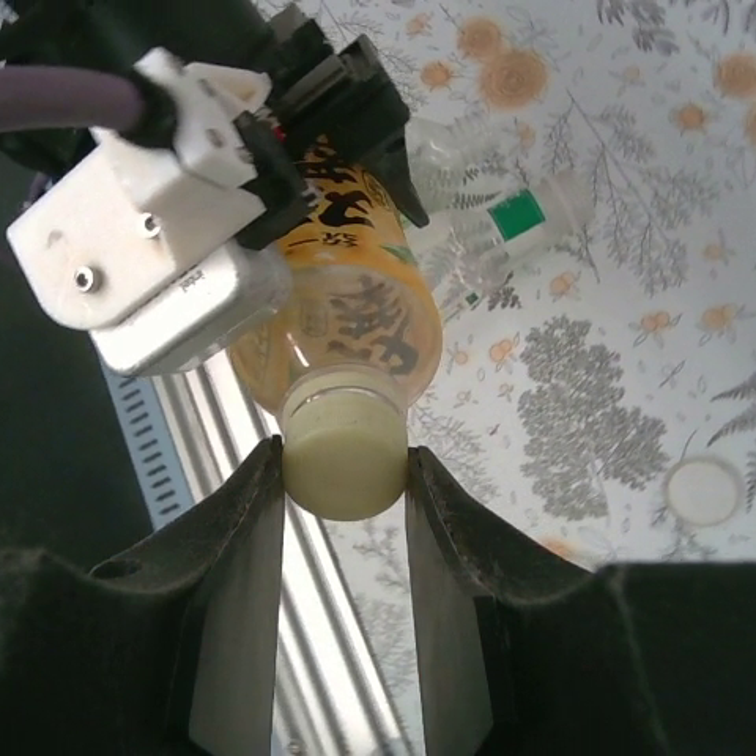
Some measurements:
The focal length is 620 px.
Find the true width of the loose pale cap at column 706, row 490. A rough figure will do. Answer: 4 centimetres.
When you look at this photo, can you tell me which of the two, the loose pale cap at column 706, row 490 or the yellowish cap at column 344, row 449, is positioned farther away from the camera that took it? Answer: The loose pale cap.
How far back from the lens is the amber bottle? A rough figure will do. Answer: 17 centimetres.
